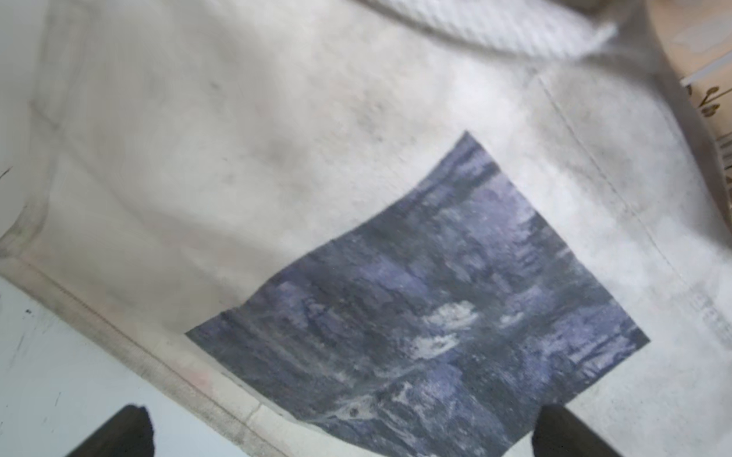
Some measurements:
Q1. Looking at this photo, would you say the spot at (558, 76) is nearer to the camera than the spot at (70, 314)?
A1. Yes

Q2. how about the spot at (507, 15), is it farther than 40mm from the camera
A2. Yes

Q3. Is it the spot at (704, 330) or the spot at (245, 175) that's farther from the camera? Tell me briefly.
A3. Probably the spot at (704, 330).

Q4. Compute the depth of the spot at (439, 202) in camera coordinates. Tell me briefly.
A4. Somewhere near 119mm.

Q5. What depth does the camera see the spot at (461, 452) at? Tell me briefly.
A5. 226mm from the camera.

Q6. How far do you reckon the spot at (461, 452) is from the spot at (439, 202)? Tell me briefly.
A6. Approximately 165mm.

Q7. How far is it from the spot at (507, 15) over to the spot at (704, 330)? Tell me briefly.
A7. Just about 187mm.

